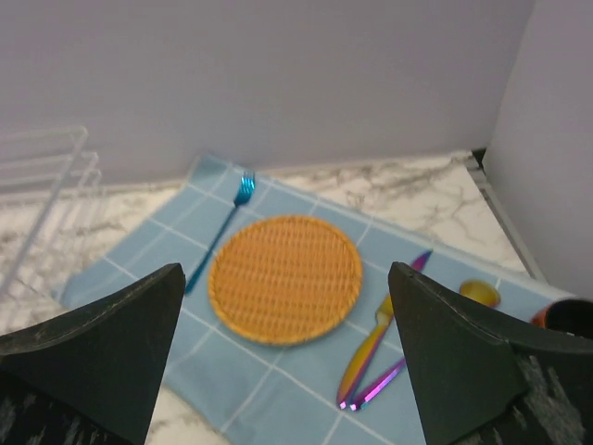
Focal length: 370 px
Query: Is the blue fork on the left or right of the gripper as seen in the photo?
Result: left
Query: The blue fork: still ahead of the fingertips after they advance 10 cm in the direction they face? True or false?
Result: true
